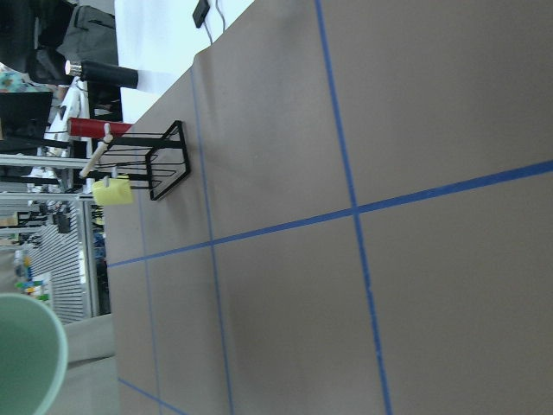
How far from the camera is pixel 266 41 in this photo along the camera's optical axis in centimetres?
67.3

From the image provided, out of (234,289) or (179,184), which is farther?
(179,184)

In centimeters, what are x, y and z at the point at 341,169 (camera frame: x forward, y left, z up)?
(54.9, -8.9, 5.0)

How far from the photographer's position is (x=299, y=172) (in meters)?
0.618

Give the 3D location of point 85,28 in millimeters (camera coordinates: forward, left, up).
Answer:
(2328, 1117, 1042)

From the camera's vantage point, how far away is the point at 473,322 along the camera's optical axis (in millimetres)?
412

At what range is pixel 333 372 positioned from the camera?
0.570 metres

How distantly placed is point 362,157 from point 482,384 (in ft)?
0.944

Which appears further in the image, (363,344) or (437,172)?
(363,344)

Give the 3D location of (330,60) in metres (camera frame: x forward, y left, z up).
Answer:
(0.559, -0.075, 0.205)

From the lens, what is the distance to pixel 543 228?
1.181 ft

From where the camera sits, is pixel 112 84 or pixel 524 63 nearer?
pixel 524 63

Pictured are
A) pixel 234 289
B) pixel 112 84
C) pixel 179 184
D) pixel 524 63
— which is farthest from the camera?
pixel 112 84

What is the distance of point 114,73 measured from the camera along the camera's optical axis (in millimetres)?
1404

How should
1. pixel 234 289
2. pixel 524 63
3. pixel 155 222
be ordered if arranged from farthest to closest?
pixel 155 222, pixel 234 289, pixel 524 63

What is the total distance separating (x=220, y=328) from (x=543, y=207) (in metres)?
0.635

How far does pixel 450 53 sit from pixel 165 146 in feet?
2.098

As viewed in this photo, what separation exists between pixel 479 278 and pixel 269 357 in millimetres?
407

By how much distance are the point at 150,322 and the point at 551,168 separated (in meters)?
1.054

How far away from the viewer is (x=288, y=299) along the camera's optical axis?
2.124ft

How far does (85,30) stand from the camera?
2329mm

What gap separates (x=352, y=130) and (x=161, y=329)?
808 millimetres

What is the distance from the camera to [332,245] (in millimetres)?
566
